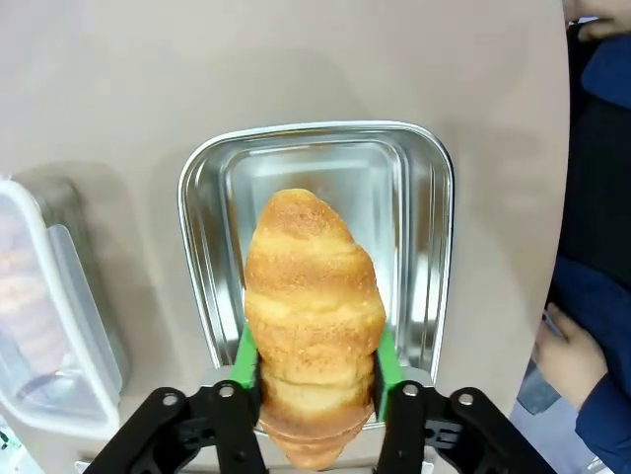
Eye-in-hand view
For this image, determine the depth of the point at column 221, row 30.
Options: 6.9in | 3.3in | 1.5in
6.9in
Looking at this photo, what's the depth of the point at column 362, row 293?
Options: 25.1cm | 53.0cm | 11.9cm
11.9cm
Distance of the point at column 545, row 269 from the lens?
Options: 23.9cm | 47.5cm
23.9cm
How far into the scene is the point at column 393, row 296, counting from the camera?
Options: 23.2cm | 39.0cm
23.2cm
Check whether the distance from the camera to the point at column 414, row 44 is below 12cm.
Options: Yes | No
No
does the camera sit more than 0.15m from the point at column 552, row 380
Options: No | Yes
Yes
